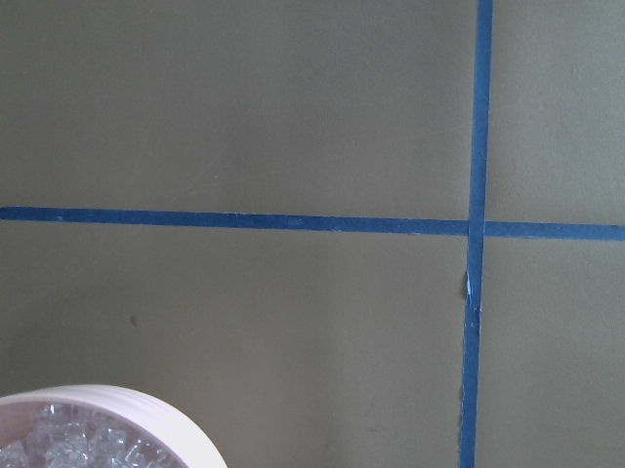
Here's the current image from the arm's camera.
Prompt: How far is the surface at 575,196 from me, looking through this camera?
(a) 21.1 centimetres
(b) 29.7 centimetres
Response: b

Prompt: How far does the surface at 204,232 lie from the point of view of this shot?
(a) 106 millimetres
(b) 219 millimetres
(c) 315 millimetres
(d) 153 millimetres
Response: c

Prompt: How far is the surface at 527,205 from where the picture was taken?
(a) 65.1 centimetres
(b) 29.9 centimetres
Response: b

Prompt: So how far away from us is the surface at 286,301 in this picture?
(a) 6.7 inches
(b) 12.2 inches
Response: b

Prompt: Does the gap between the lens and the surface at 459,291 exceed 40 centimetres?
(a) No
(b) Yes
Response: a

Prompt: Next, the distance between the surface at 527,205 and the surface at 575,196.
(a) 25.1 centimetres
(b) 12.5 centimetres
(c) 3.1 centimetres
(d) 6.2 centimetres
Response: c

